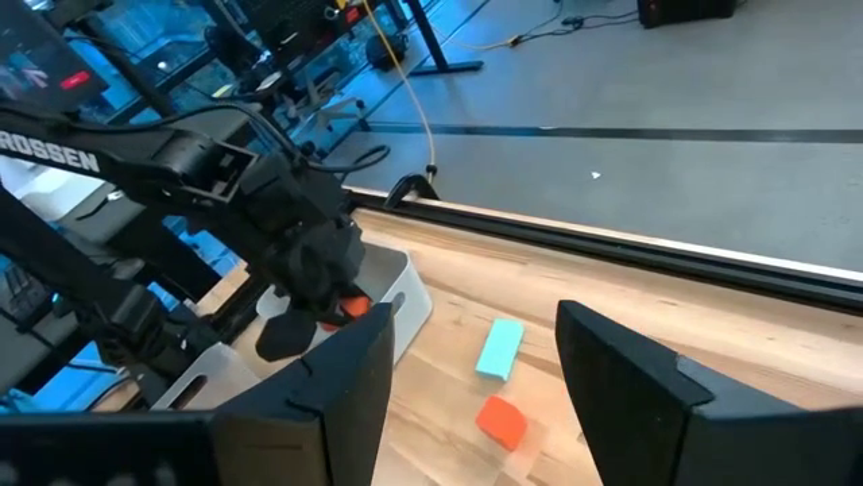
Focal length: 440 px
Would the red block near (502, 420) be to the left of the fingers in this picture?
no
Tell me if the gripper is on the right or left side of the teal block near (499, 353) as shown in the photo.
left
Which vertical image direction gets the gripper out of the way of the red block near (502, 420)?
up
